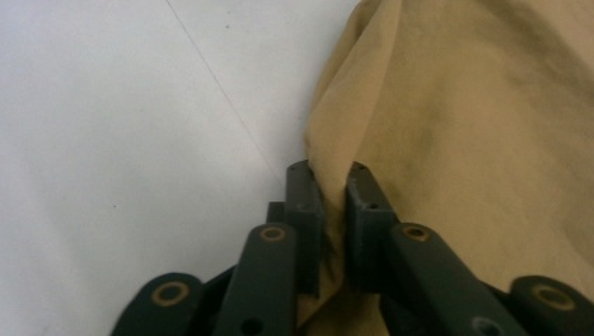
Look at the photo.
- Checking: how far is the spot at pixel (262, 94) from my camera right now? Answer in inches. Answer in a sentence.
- The camera sees the spot at pixel (262, 94) at a depth of 4.9 in.
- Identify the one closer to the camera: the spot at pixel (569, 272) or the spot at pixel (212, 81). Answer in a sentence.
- Of the spot at pixel (569, 272) and the spot at pixel (212, 81), the lower depth value goes to the spot at pixel (569, 272).
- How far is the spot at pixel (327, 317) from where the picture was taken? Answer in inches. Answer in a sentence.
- Relative to the camera, the spot at pixel (327, 317) sits at a depth of 3.4 in.
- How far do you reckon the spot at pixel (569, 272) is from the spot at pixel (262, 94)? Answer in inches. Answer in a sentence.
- The actual distance between the spot at pixel (569, 272) and the spot at pixel (262, 94) is close to 4.7 in.
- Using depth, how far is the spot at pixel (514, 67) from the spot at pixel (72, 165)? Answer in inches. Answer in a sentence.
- The estimated distance from the spot at pixel (72, 165) to the spot at pixel (514, 67) is 6.9 in.
